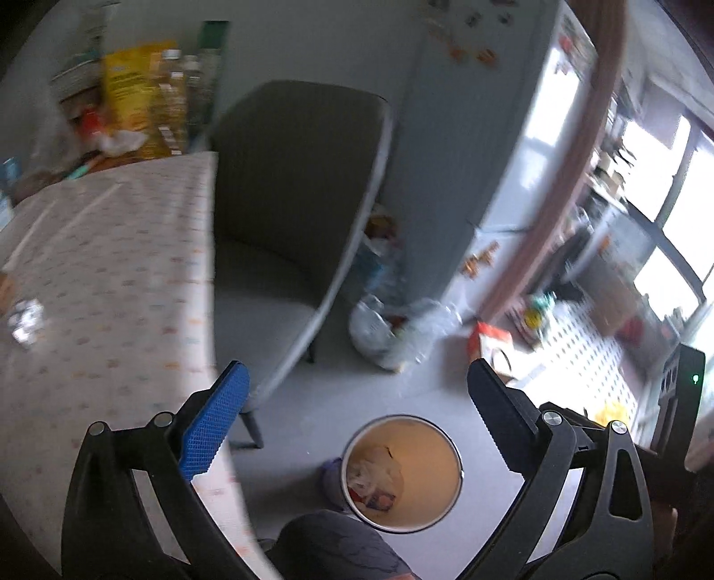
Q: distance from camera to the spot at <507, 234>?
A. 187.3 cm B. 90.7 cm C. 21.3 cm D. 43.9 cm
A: B
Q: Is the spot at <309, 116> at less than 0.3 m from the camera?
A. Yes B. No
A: B
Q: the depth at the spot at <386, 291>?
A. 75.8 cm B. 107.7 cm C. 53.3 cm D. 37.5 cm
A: B
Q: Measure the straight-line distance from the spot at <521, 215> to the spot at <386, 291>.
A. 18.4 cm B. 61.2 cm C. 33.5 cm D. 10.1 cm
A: B
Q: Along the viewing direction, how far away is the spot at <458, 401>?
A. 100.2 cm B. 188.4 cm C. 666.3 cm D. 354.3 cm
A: A
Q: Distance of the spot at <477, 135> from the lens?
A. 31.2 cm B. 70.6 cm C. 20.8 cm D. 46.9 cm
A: B
